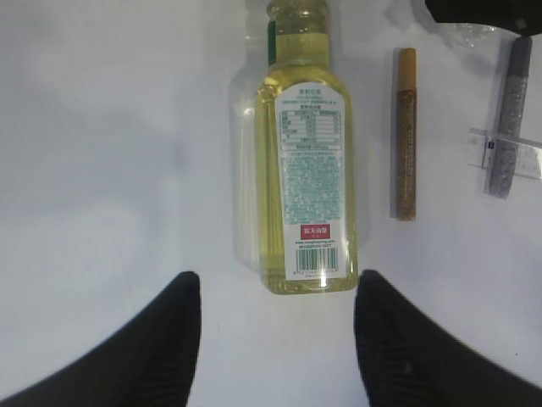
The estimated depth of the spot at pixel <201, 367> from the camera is 29.3cm.
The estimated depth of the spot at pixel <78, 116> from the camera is 28.4cm.
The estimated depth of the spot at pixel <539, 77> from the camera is 34.0cm.
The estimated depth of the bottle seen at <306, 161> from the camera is 24.6cm.
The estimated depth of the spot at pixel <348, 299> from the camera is 31.2cm.
